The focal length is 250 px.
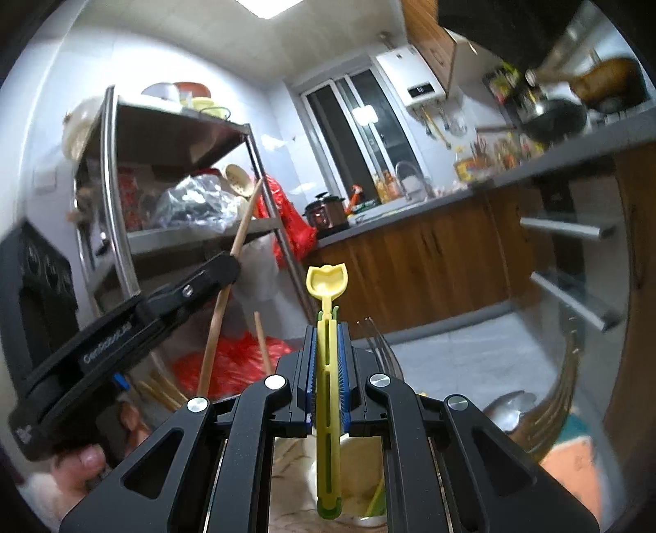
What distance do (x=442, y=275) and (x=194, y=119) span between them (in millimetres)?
1393

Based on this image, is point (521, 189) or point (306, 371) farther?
point (521, 189)

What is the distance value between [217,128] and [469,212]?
127.6 cm

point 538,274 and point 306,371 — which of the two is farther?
point 538,274

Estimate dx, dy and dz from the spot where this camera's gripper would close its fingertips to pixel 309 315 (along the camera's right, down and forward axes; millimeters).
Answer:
(-67, 114, 724)

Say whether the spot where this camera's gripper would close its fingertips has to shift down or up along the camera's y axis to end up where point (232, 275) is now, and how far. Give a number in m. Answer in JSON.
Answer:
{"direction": "up", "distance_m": 0.034}

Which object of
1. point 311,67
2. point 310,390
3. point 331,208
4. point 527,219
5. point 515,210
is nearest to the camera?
point 310,390

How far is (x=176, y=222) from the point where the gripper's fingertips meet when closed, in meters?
0.506

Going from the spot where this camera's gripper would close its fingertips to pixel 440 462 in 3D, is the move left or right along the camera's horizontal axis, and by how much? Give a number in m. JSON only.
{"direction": "right", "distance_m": 0.034}

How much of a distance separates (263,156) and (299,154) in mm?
417

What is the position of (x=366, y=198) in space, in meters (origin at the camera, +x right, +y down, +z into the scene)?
(0.324, -0.620, 2.093)

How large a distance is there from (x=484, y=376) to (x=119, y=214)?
1338mm

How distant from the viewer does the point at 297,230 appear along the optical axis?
4.627 ft

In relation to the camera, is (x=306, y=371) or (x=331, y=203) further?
(x=331, y=203)

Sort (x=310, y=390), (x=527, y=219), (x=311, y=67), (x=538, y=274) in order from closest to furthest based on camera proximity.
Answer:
(x=310, y=390), (x=527, y=219), (x=538, y=274), (x=311, y=67)

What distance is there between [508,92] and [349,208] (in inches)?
61.93

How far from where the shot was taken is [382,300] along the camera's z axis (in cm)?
152.1

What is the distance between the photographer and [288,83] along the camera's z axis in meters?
1.897

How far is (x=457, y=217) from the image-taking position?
125.4cm

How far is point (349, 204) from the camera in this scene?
82.82 inches

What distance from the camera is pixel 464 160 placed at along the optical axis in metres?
1.503

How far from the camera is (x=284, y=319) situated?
1.318m

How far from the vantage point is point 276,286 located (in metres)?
1.157

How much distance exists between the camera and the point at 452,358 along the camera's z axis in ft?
3.757

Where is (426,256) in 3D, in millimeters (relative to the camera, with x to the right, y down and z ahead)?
(557, -85, 1367)

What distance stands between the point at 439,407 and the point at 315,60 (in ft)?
8.531

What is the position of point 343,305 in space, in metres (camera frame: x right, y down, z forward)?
(0.095, 0.224, 1.624)
